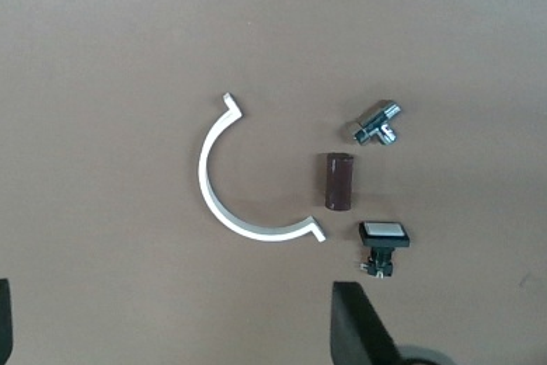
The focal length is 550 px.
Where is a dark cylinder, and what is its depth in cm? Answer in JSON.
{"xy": [338, 163], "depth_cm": 60.3}
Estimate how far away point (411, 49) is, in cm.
59.8
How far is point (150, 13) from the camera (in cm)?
61.3
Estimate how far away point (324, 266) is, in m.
0.646
